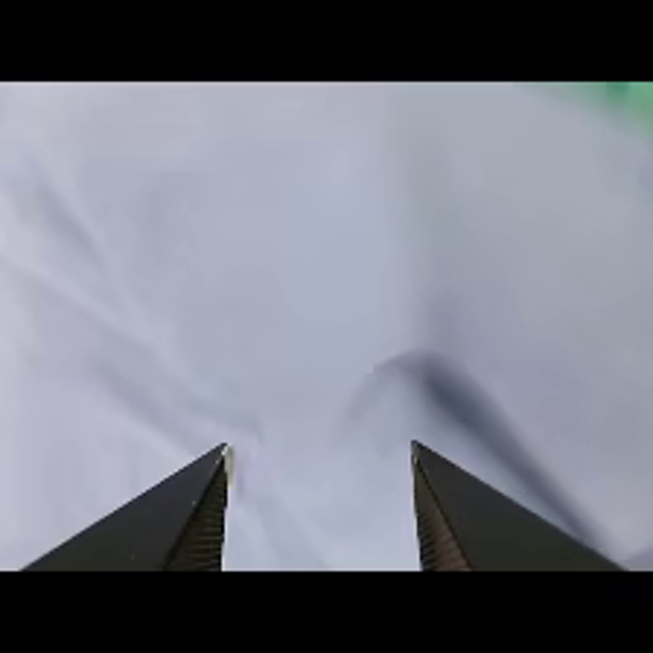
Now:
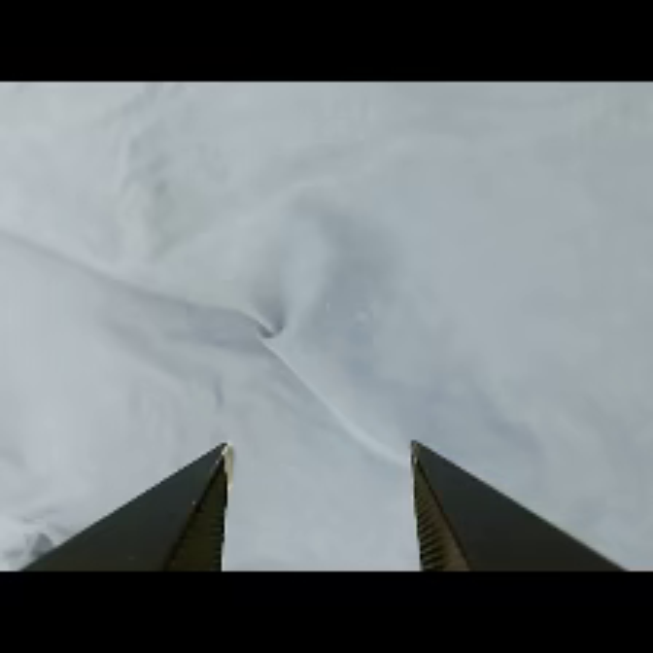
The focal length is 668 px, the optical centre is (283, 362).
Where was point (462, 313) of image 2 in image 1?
[548, 436]
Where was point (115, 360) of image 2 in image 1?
[121, 422]
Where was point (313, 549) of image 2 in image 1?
out of view
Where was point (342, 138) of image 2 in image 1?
[425, 216]
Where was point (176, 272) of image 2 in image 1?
[205, 337]
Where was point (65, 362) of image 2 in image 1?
[60, 417]
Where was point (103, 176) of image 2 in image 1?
[122, 212]
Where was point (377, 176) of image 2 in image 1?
[463, 266]
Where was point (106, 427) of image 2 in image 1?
[104, 494]
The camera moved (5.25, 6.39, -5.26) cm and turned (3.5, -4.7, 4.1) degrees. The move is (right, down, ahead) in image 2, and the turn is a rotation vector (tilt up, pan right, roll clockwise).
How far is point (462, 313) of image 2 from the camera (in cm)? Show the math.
Match in image 1: (548, 436)
Lens distortion: small
With the camera's turn undone = (548, 436) rotated by (-3.5, 4.7, -4.1) degrees = (623, 459)
Parallax in x = 623 - 462 = 161 px
Pixels from centre = 623 - 283 = 340 px
Depth = (focal length * move right - pixels from centre * move ahead) / parallax = (668 * 5.25 - 340 * (-5.26)) / 161 = (3507 - (-1788.4)) / 161 = 5295.4 / 161 = 32.9 cm
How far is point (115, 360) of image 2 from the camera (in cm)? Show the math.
Match in image 1: (121, 422)
Lens distortion: small
With the camera's turn undone = (121, 422) rotated by (-3.5, 4.7, -4.1) degrees = (183, 472)
Parallax in y = 472 - 360 = 112 px
Pixels from centre = 472 - 362 = 110 px
Depth = (focal length * move down - pixels from centre * move ahead) / parallax = (668 * 6.39 - 110 * (-5.26)) / 112 = (4268.52 - (-578.6)) / 112 = 4847.12 / 112 = 43.3 cm
